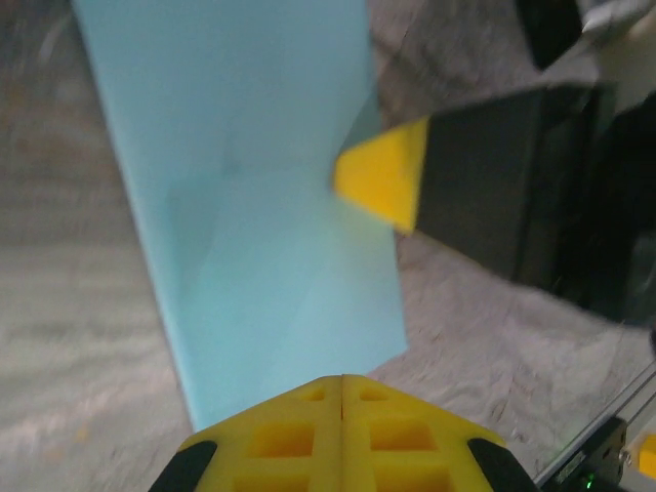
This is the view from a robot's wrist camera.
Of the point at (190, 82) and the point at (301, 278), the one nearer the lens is the point at (190, 82).
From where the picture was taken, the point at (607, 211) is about 0.111 m away.
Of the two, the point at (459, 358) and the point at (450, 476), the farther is the point at (459, 358).
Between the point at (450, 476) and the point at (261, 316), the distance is 0.096 m.
